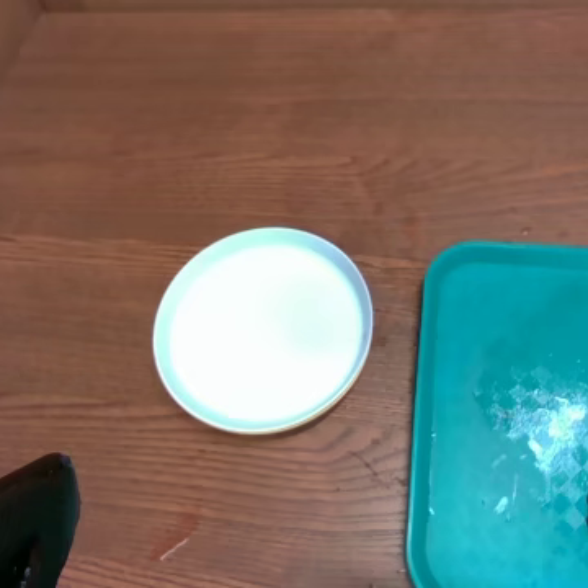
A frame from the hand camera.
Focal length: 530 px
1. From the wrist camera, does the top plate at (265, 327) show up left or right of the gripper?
Left
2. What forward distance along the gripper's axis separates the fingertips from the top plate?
33.4 centimetres
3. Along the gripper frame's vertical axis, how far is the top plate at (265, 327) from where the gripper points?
Down by 15.6 centimetres
